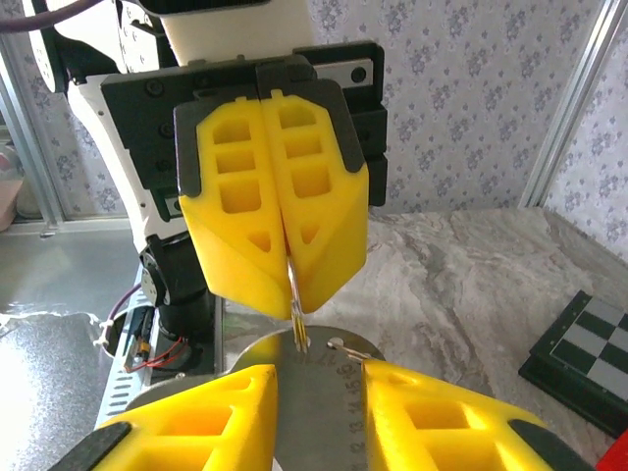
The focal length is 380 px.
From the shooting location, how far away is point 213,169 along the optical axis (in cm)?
10.3

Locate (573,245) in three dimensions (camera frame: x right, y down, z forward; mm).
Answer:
(502, 19, 738)

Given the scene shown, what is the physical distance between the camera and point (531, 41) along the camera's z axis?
0.713 meters

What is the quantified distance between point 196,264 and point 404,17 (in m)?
0.538

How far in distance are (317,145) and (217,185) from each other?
0.031m

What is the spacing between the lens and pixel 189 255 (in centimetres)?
42.7

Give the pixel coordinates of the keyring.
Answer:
(295, 314)

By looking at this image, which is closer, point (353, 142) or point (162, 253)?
point (353, 142)

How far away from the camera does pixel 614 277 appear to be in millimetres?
660

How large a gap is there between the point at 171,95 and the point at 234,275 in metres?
0.072

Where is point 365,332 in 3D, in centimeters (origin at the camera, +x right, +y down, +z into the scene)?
(6.9, 13.1, 52.4)

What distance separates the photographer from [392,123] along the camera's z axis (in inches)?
29.39

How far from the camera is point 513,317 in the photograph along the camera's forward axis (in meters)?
0.562

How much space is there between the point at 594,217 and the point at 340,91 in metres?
0.865

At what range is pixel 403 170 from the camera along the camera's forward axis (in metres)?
0.811

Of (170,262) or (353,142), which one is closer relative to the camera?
(353,142)

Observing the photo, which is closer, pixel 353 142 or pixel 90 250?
pixel 353 142

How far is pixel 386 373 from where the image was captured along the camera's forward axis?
0.272ft
